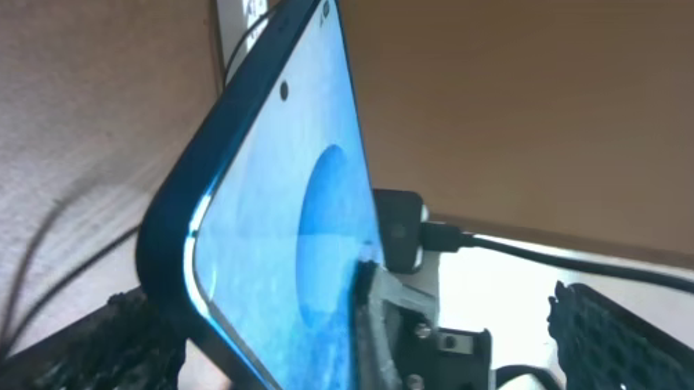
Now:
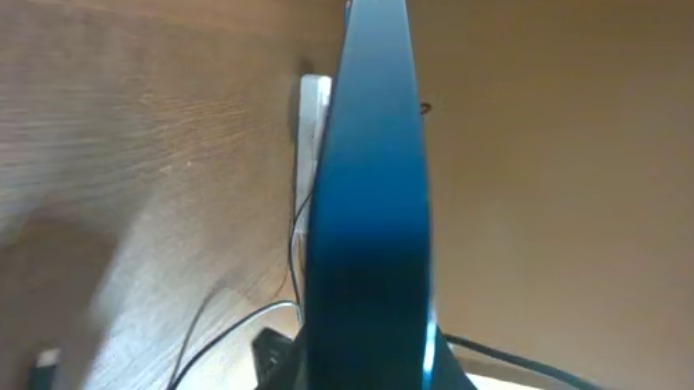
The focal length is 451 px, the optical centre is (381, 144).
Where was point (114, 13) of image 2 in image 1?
out of view
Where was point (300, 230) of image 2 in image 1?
hidden
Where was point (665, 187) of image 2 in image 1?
out of view
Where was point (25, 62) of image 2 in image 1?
out of view
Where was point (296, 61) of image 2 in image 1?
out of view
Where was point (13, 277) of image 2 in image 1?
out of view
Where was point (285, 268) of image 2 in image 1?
hidden
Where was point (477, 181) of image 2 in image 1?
[477, 24]
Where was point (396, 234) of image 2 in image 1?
moved
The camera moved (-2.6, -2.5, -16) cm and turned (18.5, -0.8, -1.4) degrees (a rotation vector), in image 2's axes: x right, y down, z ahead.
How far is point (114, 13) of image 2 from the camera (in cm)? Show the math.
Match in image 1: out of view, so can't triangulate
Estimated depth ≈ 24.9 cm
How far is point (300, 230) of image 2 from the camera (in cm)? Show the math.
Match in image 1: hidden, so can't triangulate
Estimated depth ≈ 59.9 cm
